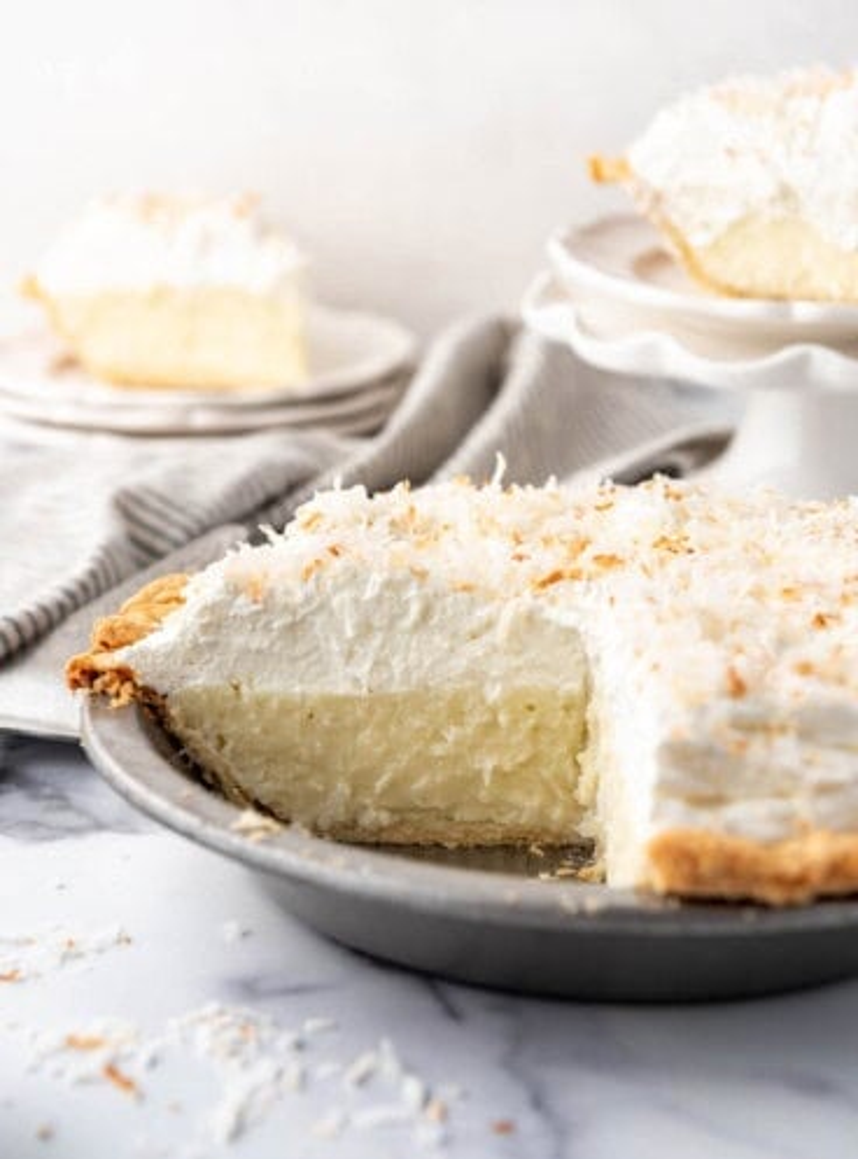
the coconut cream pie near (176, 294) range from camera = 125.4 cm
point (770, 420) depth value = 108.6 cm
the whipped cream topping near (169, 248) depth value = 125.5 cm
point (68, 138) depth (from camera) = 140.5 cm
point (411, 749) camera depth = 84.0 cm
